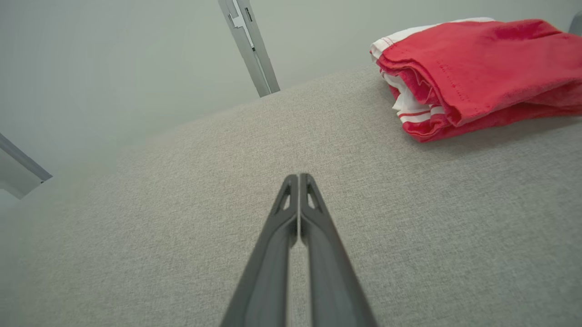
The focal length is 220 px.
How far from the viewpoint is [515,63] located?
177 millimetres

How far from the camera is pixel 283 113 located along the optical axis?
1.133 ft

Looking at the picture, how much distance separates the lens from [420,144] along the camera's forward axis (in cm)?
21.6

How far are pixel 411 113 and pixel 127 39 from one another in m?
0.774

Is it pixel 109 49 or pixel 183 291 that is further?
pixel 109 49

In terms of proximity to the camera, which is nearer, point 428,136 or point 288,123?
point 428,136

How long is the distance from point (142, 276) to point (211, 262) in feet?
0.235

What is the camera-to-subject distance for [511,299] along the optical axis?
0.402 ft

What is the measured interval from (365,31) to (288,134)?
54.7cm

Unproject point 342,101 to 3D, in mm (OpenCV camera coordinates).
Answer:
(73, -90, 320)

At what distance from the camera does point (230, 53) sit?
0.667m

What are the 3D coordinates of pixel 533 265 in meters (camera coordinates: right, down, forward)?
(0.146, 0.061, 0.128)

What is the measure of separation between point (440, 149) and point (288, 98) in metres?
0.256

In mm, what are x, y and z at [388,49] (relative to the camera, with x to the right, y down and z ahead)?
(107, -127, 245)

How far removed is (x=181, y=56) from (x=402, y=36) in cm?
64.0

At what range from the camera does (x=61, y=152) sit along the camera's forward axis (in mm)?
849

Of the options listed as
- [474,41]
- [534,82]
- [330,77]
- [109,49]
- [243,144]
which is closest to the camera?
[534,82]

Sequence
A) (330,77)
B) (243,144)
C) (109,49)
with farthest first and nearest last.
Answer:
(109,49) → (330,77) → (243,144)

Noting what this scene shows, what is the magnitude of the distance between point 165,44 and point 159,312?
0.707 meters

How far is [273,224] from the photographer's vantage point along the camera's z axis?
0.076 m

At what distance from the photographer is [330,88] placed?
0.367 meters

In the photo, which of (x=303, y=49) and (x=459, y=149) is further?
(x=303, y=49)

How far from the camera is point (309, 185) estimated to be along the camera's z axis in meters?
0.096
